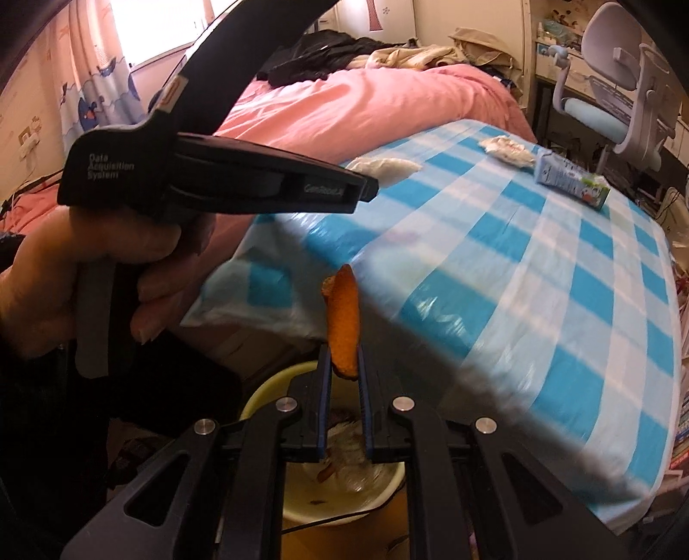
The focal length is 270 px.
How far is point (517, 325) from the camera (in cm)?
15.7
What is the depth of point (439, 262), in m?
0.20
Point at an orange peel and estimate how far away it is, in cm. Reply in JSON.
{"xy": [343, 321], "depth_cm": 12.7}
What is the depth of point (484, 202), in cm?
25.4
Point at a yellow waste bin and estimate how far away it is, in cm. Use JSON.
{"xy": [345, 487], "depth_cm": 34.4}
